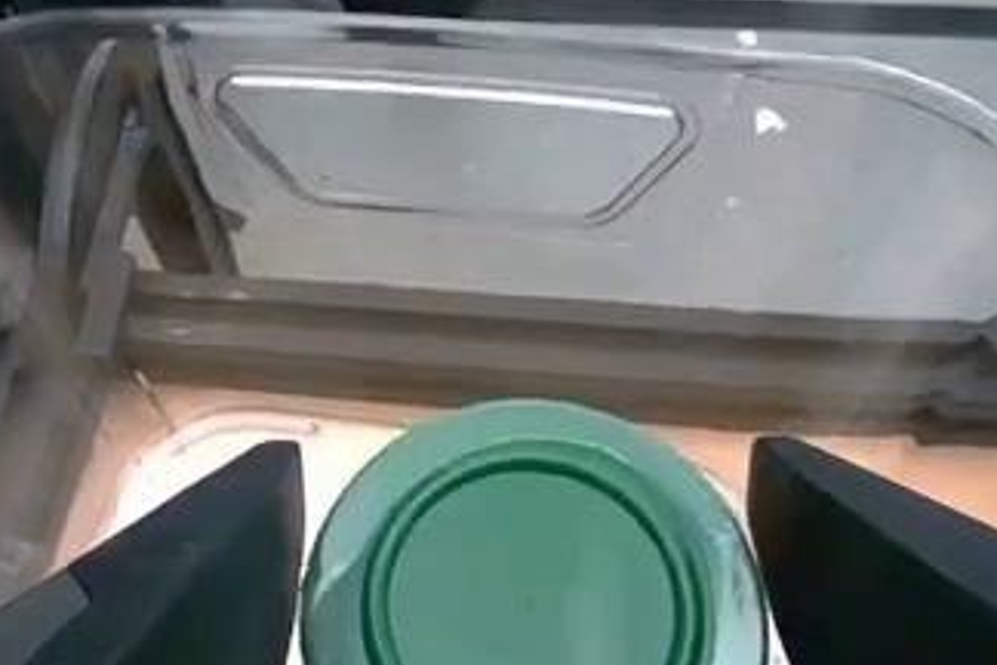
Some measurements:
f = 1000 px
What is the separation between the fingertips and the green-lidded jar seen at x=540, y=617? 3 centimeters
